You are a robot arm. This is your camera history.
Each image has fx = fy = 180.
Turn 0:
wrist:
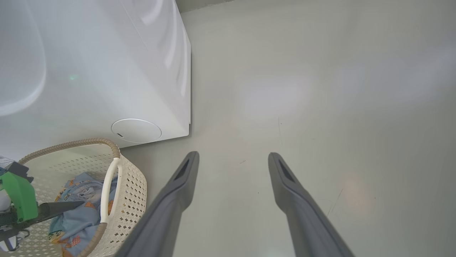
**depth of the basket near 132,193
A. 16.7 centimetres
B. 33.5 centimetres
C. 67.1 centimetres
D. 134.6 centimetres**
B

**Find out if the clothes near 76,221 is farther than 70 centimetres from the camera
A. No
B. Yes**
A

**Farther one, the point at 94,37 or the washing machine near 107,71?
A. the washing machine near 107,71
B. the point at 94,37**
A

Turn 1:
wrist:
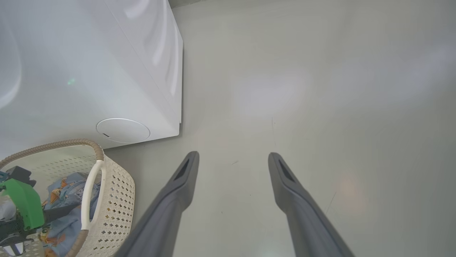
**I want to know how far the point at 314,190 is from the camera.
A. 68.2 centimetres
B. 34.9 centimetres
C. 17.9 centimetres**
B

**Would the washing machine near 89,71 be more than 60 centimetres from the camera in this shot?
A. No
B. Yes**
A

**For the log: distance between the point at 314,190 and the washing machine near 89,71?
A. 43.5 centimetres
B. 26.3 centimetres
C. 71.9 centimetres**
A

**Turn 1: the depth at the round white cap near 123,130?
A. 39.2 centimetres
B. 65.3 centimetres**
A

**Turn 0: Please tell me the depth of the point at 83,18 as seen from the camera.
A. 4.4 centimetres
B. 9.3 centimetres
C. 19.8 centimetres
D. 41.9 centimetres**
C

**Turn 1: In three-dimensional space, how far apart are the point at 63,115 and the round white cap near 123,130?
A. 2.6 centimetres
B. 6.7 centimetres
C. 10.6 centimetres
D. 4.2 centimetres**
C

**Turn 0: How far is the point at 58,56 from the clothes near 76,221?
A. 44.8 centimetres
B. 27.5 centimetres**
B

